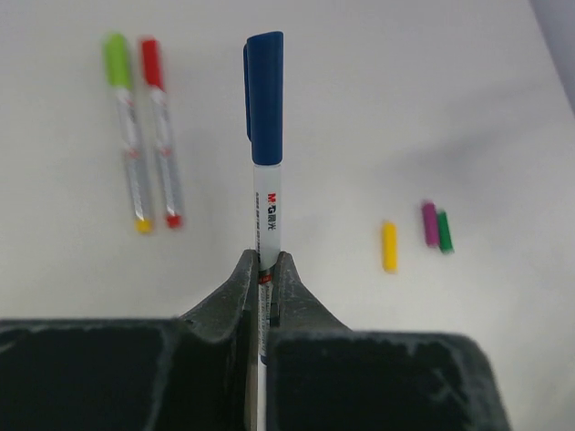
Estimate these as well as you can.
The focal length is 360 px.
pixel [356, 159] depth from viewpoint (cm): 32.6
pixel [437, 77] distance from viewpoint (cm): 40.5
distance to pixel [457, 164] minus distance to pixel [108, 96] (cm): 14.7
far object pixel [140, 249] vs pixel [291, 184]: pixel [291, 184]
camera depth of pixel [401, 180] (cm): 34.5
line length pixel [140, 249] to pixel [108, 96] (cm): 10.7
straight-line distance pixel [457, 164] to pixel [437, 77] (cm): 10.4
